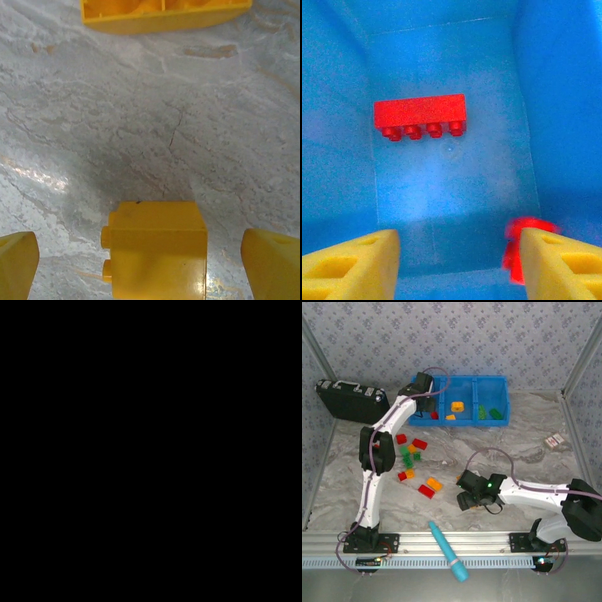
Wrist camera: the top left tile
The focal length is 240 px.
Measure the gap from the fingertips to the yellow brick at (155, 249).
0.007m

